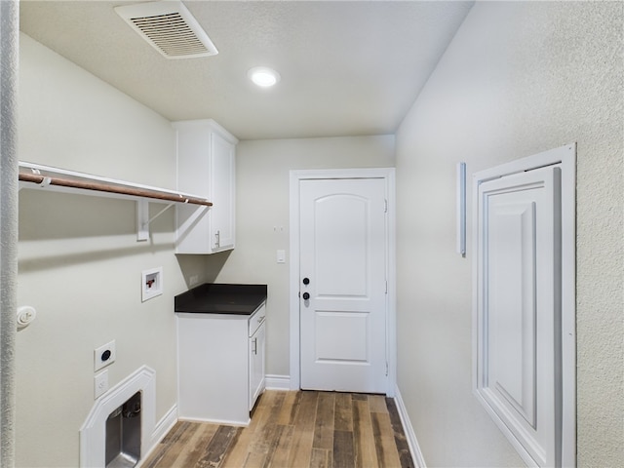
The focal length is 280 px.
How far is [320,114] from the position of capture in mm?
2025

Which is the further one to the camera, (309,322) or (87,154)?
(309,322)

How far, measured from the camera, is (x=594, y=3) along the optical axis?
0.54 metres

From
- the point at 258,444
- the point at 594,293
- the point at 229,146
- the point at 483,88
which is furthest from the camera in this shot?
the point at 229,146

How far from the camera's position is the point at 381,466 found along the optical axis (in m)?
1.76

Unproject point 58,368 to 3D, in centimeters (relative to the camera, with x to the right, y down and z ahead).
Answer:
(-118, 62, 129)

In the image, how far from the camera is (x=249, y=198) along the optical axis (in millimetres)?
2645

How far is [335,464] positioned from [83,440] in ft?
4.70

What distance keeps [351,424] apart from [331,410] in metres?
0.22

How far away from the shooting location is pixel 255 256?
2.64 metres

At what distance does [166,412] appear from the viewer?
6.81ft

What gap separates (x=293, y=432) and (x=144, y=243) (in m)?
1.74

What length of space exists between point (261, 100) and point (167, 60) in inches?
23.1

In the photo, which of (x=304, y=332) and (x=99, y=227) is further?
(x=304, y=332)

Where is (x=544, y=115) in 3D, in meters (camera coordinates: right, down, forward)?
(0.56, -0.29, 0.67)

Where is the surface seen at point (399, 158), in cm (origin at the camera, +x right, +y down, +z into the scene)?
(74, -64, 233)

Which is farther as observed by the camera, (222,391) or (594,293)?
(222,391)

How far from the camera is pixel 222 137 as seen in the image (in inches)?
92.9

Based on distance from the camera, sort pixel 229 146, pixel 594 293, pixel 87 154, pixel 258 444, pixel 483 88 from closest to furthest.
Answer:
pixel 594 293 → pixel 483 88 → pixel 87 154 → pixel 258 444 → pixel 229 146

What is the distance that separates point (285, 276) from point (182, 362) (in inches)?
42.3

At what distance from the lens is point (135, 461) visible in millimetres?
1783

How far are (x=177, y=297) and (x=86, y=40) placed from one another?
1680 mm

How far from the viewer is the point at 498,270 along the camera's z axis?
0.83 metres
